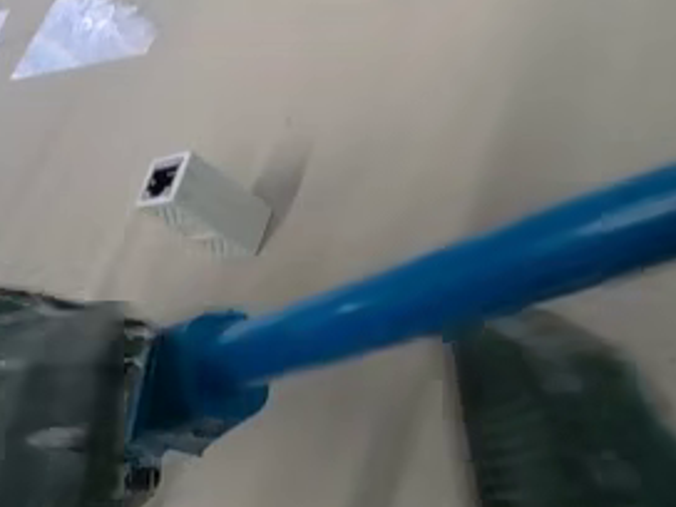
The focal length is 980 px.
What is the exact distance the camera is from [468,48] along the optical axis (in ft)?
0.89

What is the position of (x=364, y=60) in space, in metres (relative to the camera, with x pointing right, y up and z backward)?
(0.007, 0.059, -0.303)

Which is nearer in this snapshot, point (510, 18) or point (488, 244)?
point (488, 244)

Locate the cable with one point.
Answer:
[602,237]

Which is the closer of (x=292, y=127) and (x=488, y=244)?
(x=488, y=244)

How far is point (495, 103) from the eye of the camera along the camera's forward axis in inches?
9.95

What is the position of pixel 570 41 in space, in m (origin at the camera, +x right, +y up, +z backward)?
(0.055, 0.051, -0.245)

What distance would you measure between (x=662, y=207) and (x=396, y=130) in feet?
0.67

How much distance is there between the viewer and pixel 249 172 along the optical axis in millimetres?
316

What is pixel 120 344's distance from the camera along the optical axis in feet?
0.27

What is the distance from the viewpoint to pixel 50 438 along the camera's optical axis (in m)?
0.07

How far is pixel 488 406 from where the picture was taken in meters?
0.08

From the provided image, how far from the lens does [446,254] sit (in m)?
0.08

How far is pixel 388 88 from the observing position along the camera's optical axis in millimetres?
287

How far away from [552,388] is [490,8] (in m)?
0.21

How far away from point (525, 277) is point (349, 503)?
0.490 ft

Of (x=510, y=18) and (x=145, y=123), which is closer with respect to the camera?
(x=510, y=18)
